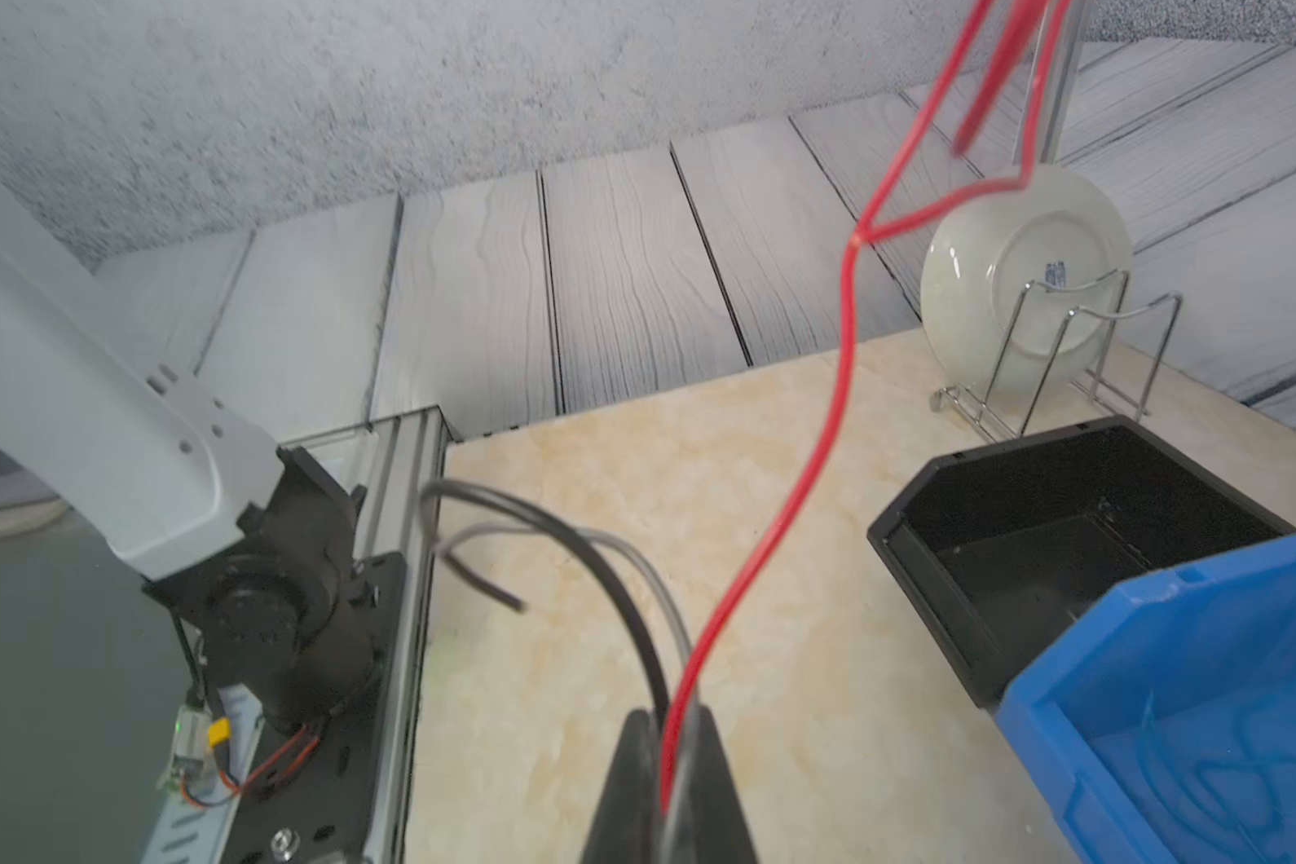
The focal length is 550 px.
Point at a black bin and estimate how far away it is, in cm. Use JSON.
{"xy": [1029, 522], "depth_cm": 37.5}
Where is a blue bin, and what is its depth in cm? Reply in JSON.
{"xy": [1236, 719], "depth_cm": 27.6}
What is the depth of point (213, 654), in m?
0.27
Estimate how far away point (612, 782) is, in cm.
7.5
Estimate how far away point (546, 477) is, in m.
0.49
